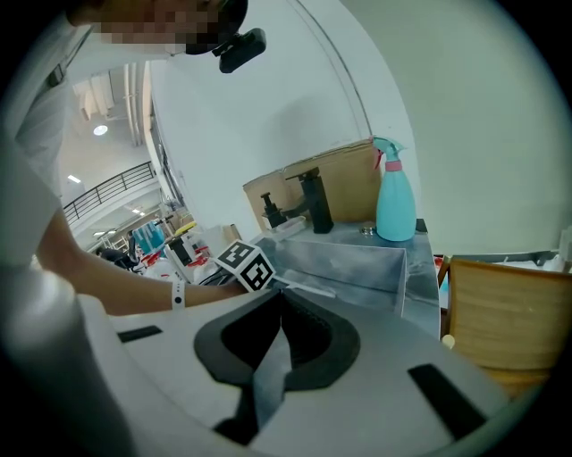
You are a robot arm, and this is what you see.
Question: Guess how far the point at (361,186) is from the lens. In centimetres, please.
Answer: 32.1 cm

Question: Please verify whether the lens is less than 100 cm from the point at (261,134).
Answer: yes

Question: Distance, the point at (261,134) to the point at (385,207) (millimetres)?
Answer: 489 mm

